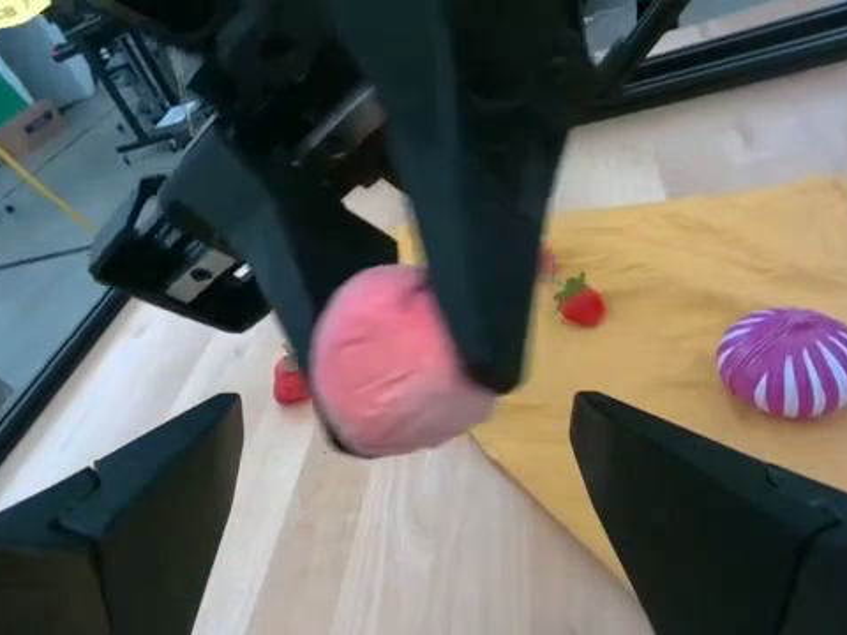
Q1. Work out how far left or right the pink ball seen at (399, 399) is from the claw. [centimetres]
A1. 0.4 cm left to line up with the pink ball seen at (399, 399).

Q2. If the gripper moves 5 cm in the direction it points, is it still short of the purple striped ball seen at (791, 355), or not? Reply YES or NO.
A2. YES.

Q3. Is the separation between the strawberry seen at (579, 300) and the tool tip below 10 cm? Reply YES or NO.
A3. NO.

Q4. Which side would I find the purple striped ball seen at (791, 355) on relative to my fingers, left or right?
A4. Right, judging by the image.

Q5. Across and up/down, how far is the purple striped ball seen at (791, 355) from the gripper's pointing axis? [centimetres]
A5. The sideways and vertical offset from the gripper's axis to the purple striped ball seen at (791, 355) is 17.6 cm right and 4.2 cm down.

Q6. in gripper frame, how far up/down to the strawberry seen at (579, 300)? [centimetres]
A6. For the arm to point straight at the strawberry seen at (579, 300), its up/down shift in the gripper's own frame is 5.2 cm down.

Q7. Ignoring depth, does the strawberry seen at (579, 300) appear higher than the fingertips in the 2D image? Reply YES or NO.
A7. YES.

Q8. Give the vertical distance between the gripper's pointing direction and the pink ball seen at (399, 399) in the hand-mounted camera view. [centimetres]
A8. About 1.6 cm up.

